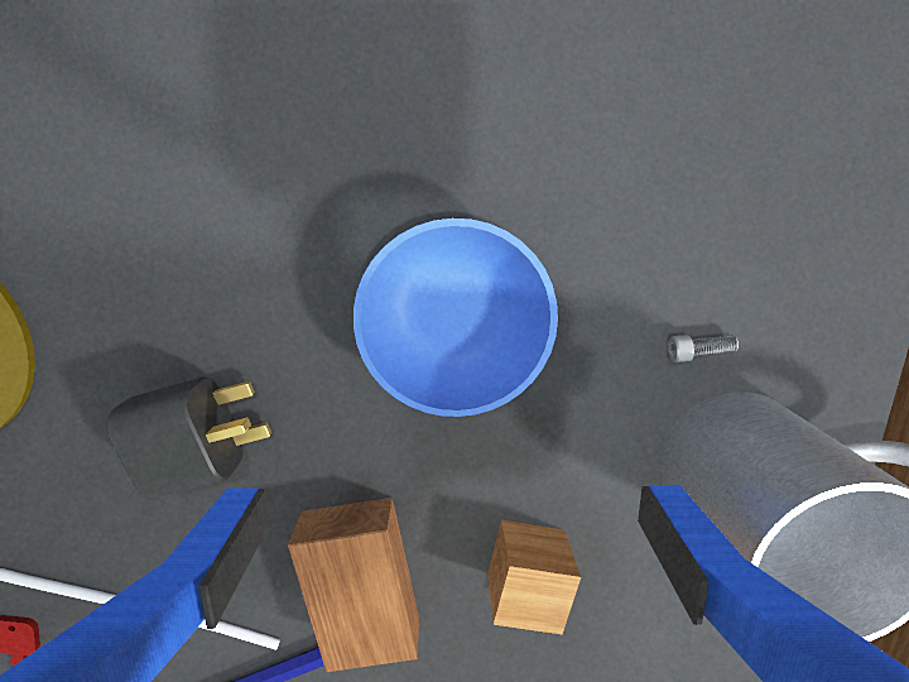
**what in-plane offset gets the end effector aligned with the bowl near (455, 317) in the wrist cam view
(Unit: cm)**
Translate 0.1 cm to the right and 1.0 cm up.

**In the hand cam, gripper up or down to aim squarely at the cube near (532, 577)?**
Down, in the image.

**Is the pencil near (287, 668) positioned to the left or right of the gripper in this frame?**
From what I can see, left.

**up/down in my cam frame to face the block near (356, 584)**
The answer is down.

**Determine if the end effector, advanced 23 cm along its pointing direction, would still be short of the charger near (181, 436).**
No

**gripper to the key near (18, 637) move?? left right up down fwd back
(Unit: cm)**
I'd say 23.9 cm to the left, 17.0 cm down and 12.1 cm forward.

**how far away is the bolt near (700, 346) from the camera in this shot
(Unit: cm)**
It's roughly 23.7 cm from the lens.

